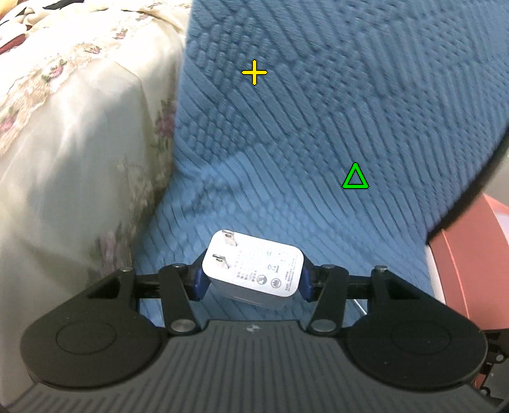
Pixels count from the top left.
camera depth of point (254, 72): 19.4 centimeters
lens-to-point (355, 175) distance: 25.8 centimeters
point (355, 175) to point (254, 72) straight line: 15.9 centimeters
